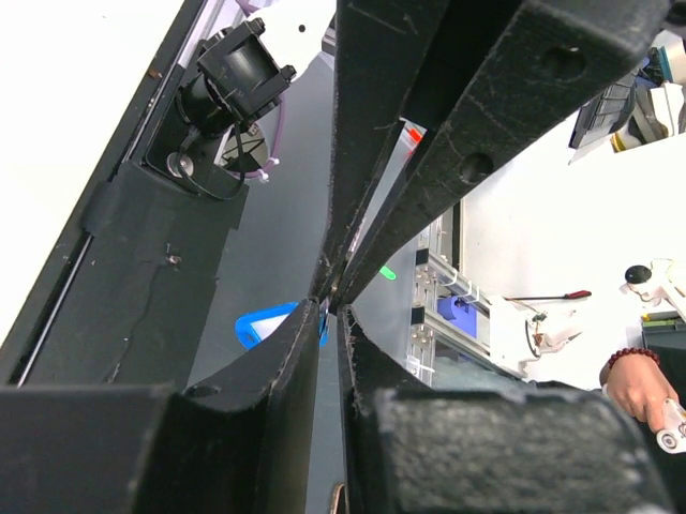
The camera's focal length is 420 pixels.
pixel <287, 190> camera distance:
23.1 inches
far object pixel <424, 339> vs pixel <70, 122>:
pixel <424, 339>
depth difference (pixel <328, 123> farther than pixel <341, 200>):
22.2 inches
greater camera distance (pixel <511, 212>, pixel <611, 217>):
pixel <511, 212>
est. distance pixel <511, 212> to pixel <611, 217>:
20.8 inches
